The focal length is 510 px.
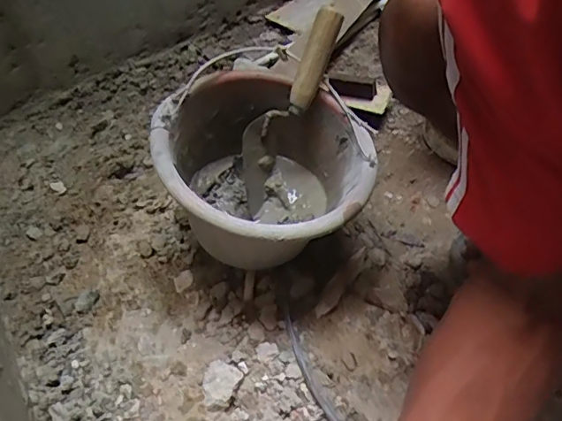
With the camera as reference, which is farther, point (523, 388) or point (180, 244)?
point (180, 244)

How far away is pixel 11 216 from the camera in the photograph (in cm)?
73.8

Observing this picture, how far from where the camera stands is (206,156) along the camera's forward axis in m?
0.651

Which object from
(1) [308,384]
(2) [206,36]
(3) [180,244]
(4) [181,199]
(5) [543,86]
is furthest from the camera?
(2) [206,36]

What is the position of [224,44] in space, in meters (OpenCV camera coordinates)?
(-0.111, -0.327, 1.014)

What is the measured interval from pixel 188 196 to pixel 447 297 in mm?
326

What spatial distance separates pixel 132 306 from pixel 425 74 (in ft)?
1.422

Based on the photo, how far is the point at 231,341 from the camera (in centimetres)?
58.4

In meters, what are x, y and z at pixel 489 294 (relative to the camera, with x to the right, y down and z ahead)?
(0.155, 0.062, 0.381)

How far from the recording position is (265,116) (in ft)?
2.097

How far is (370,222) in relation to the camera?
690mm

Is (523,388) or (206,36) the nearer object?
(523,388)

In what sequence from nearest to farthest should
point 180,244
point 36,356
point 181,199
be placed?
point 181,199 < point 36,356 < point 180,244

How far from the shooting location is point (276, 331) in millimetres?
584

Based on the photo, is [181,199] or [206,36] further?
[206,36]

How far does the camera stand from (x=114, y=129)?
85.4 centimetres

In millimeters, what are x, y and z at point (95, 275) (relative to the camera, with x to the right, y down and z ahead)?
(-240, 84, 665)

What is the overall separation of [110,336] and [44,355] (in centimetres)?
7.7

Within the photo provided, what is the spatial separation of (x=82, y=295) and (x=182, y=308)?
0.133 meters

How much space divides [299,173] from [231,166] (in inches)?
3.58

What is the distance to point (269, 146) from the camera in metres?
0.670

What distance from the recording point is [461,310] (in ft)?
1.268

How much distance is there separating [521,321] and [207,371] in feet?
1.081
